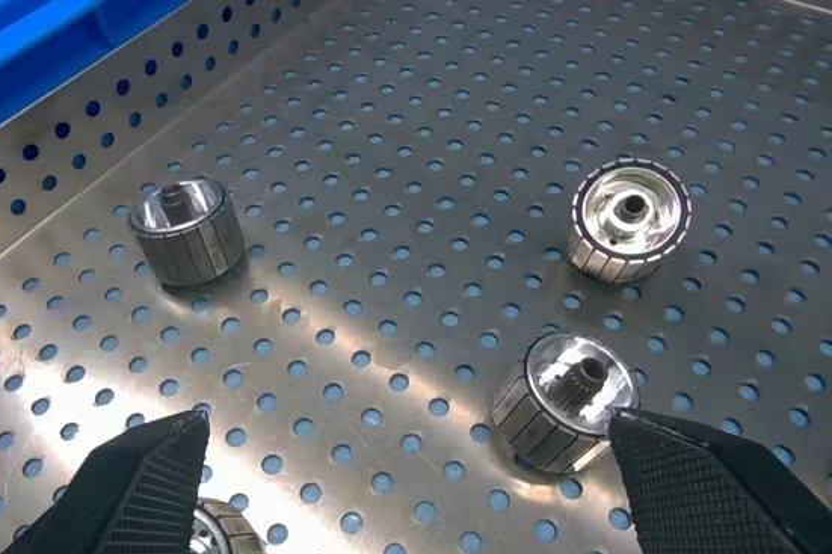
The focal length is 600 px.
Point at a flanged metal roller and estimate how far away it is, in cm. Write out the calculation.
Location: (554, 400)
Edges: (524, 460), (604, 344)
Apparent span = √((604 − 524)² + (460 − 344)²) = 141 px
Actual span ≈ 4.4 cm
Distance = focal length × actual span ÷ apparent span = 600 × 4.4 ÷ 141 = 18.7 cm
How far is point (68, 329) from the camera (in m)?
0.221
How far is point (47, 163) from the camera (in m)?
0.237
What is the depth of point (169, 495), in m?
0.085
